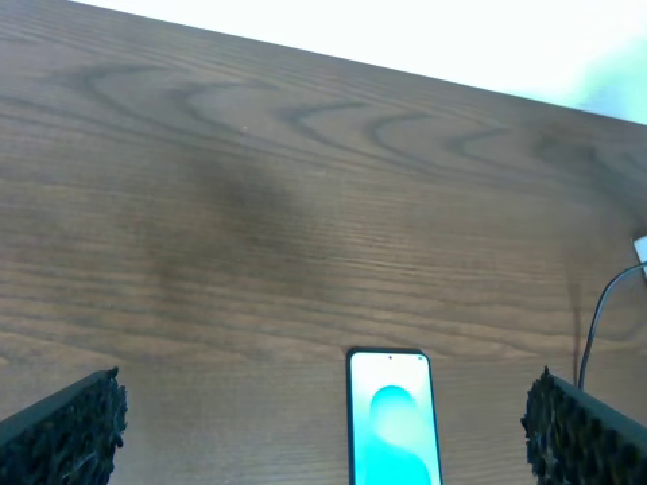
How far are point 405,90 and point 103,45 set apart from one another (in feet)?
1.091

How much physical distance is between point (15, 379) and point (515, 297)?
17.36 inches

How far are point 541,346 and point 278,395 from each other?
0.275 meters

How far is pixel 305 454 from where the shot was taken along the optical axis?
1.083ft

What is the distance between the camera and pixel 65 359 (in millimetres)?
308

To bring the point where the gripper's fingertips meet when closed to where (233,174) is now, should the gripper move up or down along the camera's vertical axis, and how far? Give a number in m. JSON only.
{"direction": "up", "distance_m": 0.098}

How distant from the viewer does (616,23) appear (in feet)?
1.653

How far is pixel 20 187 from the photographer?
346 millimetres

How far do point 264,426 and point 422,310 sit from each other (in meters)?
0.178

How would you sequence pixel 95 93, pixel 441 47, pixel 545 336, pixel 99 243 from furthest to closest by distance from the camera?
pixel 441 47, pixel 545 336, pixel 95 93, pixel 99 243

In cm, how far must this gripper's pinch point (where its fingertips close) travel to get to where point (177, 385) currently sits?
26.2

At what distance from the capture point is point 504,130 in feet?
1.850

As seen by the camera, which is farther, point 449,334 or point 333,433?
point 449,334

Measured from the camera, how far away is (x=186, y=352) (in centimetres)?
33.4

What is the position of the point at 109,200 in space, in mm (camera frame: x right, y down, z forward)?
(-177, -35, 364)

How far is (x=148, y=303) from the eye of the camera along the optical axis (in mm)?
340

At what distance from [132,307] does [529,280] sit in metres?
0.393

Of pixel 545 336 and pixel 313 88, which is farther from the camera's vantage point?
pixel 313 88

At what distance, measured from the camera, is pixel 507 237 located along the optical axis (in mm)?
487

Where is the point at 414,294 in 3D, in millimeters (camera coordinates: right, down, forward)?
(87, 50, 419)

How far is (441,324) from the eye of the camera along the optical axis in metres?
0.414

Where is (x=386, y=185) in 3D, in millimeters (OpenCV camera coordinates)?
(66, -61, 464)

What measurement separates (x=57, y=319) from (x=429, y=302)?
1.023 ft

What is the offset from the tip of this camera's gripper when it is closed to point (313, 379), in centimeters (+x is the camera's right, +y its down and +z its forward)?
(-0.9, 7.7, 26.0)

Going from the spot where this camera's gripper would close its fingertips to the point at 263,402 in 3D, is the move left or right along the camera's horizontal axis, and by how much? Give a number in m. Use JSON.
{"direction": "left", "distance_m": 0.046}

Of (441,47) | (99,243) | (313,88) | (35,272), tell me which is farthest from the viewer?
(441,47)

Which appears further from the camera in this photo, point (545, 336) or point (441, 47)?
point (441, 47)
